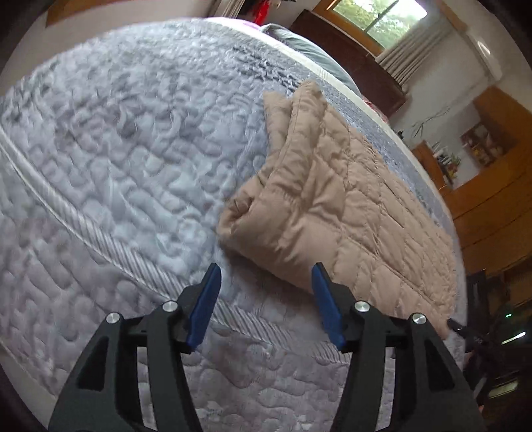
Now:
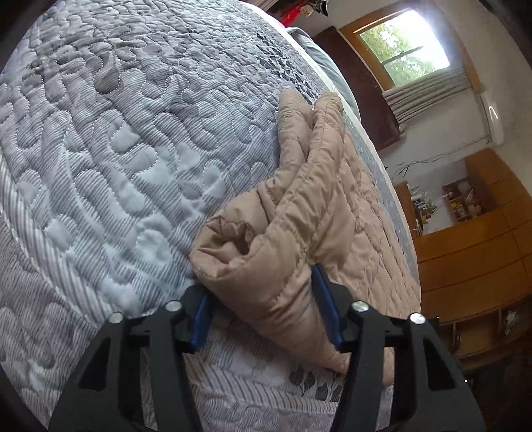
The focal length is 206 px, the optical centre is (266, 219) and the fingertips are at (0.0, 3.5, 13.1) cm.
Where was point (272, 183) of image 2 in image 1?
[264, 167]
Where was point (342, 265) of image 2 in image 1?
[341, 217]
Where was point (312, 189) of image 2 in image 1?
[290, 162]
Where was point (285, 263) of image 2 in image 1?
[277, 214]
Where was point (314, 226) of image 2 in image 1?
[299, 187]
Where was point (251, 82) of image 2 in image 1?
[238, 93]
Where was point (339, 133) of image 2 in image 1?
[313, 114]
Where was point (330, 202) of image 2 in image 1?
[311, 169]
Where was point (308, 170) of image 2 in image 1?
[285, 150]
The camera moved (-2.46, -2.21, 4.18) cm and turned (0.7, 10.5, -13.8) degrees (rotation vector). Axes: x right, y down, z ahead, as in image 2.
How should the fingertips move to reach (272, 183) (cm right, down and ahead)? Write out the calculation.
Same point in image 1: (264, 167)
Lens distortion: small
With the camera's turn undone = (264, 167) rotated by (-0.7, -10.5, 13.8) degrees = (239, 165)
Disparity in x = 239 - 272 = -33 px
Pixels from centre = 239 - 266 = -27 px
Depth = (focal length * move right - pixels from centre * move ahead) / disparity = (206 * (-2.46) - (-27) * 4.18) / (-33) = (-506.76 - (-112.86)) / (-33) = -393.9 / (-33) = 11.9 cm
Right of the camera = (x - centre x) * depth / focal length = (272 - 266) * 11.9 / 206 = 0.3 cm
Down from the camera = (y - centre y) * depth / focal length = (183 - 219) * 11.9 / 206 = -2.1 cm
From the fingertips = (right, down, depth) - fingertips = (0.3, -2.1, 11.9) - (0.0, 3.5, 13.1) = (0.3, -5.6, -1.2) cm
Would the fingertips close on that exact spot? no
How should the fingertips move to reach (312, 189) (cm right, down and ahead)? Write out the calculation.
Same point in image 1: (290, 162)
Lens distortion: small
With the camera's turn undone = (290, 162) rotated by (-0.7, -10.5, 13.8) degrees = (265, 168)
Disparity in x = 265 - 312 = -47 px
Pixels from centre = 265 - 266 = -1 px
Depth = (focal length * move right - pixels from centre * move ahead) / disparity = (206 * (-2.46) - (-1) * 4.18) / (-47) = (-506.76 - (-4.18)) / (-47) = -502.58 / (-47) = 10.7 cm
Right of the camera = (x - centre x) * depth / focal length = (312 - 266) * 10.7 / 206 = 2.4 cm
Down from the camera = (y - centre y) * depth / focal length = (189 - 219) * 10.7 / 206 = -1.6 cm
From the fingertips = (right, down, depth) - fingertips = (2.4, -1.6, 10.7) - (0.0, 3.5, 13.1) = (2.4, -5.1, -2.4) cm
Would the fingertips close on that exact spot? no
